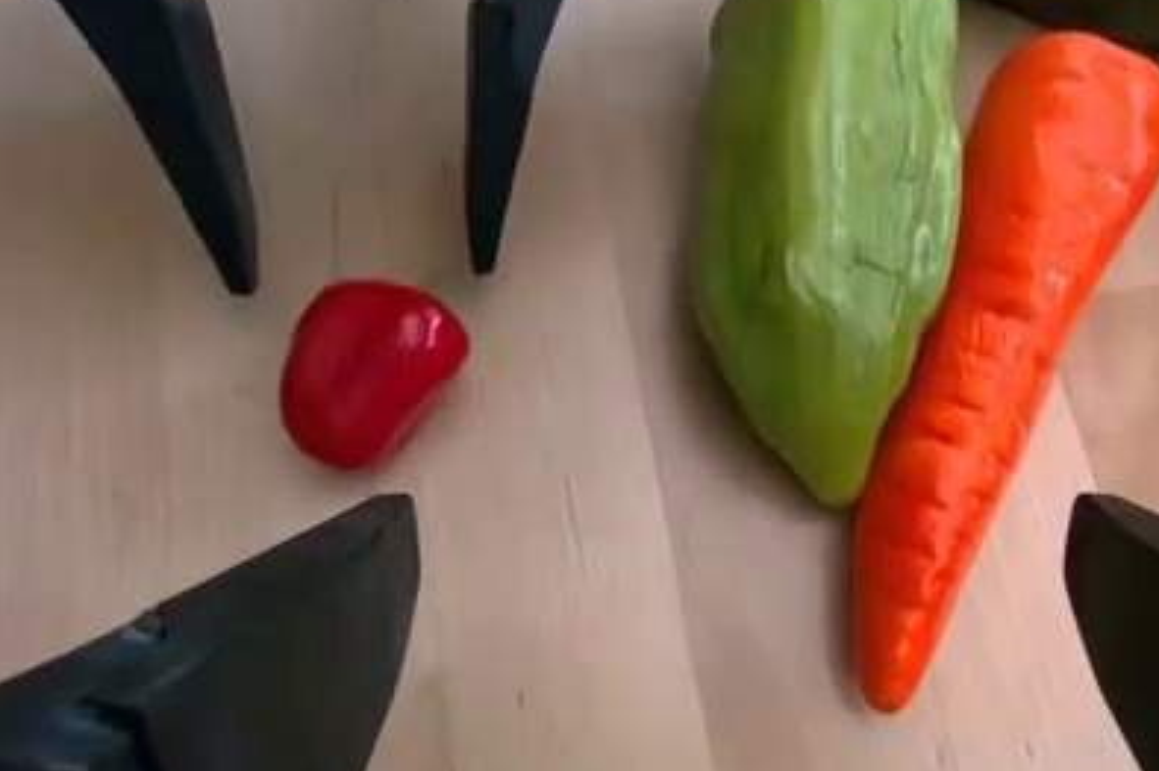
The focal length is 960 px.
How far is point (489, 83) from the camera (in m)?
0.17
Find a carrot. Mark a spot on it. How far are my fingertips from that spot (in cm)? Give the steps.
Where the fingertips would meet: at (742, 558), depth ≈ 10.9 cm
Carrot: at (1010, 281), depth ≈ 18.2 cm
Ahead = object depth - fingertip depth = 18.2 - 10.9 = 7.3 cm
Right of the fingertips ≈ 5.8 cm
Down from the fingertips ≈ -4.0 cm
Total distance = sqrt(ahead^2 + right^2 + down^2) = sqrt(7.3^2 + 5.8^2 + (-4.0)^2) = 10.1 cm
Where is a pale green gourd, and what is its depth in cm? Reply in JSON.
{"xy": [825, 172], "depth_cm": 17.0}
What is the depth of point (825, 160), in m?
0.17
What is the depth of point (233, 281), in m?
0.18
